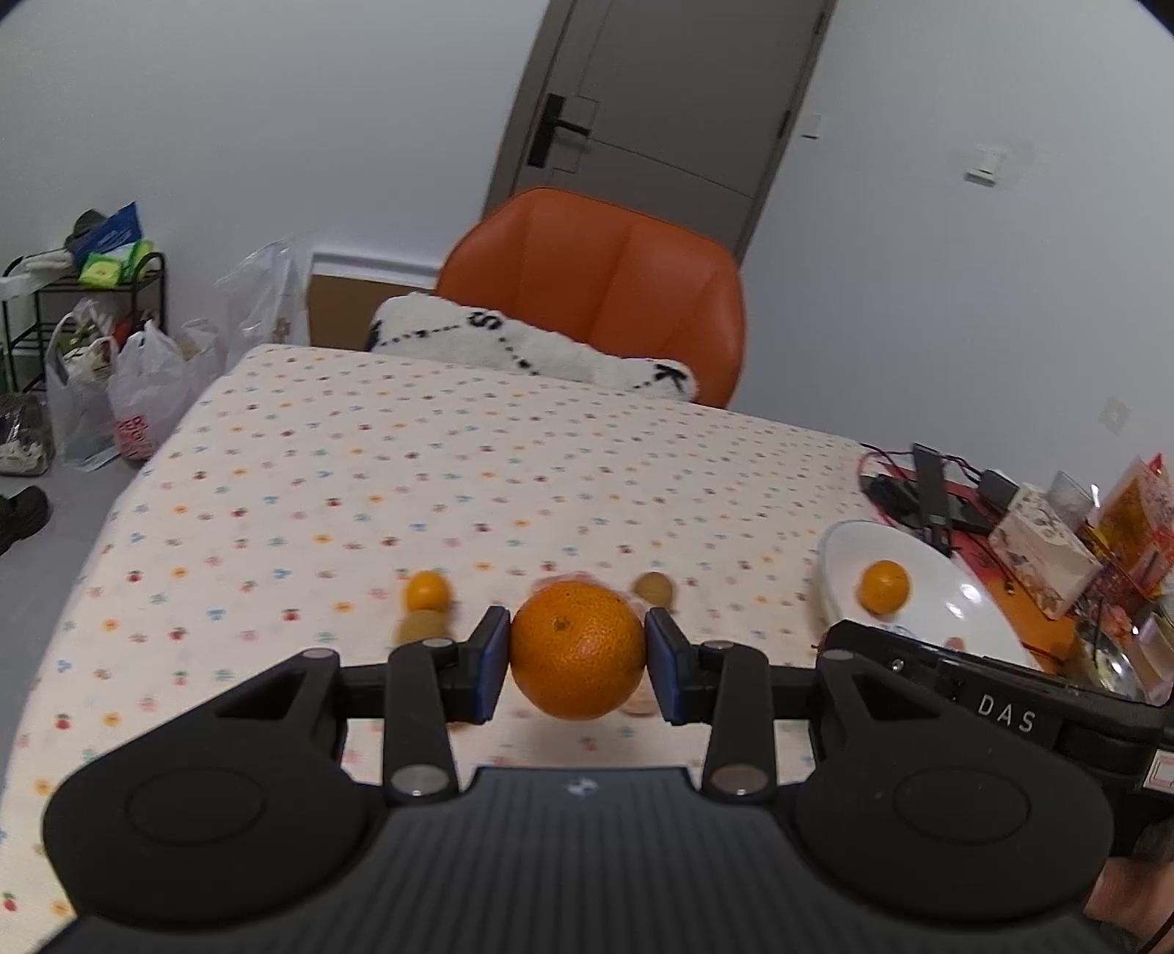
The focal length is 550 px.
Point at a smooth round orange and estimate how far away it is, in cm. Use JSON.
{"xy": [577, 641], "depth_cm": 13.3}
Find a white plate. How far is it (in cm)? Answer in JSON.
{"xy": [947, 604], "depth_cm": 36.1}
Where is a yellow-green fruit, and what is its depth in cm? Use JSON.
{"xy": [422, 624], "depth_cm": 21.9}
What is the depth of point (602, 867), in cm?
4.6
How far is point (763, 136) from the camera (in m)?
1.46
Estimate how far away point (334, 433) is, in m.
0.34
